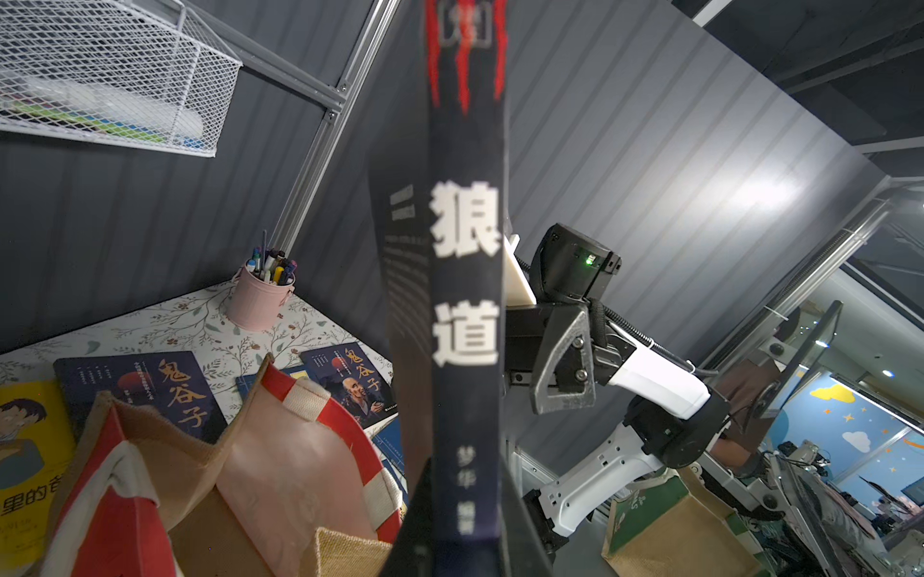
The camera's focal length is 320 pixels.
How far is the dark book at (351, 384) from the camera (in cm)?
71.3
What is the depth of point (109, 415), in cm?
23.1
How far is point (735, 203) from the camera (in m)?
0.664
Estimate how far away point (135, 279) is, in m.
0.539
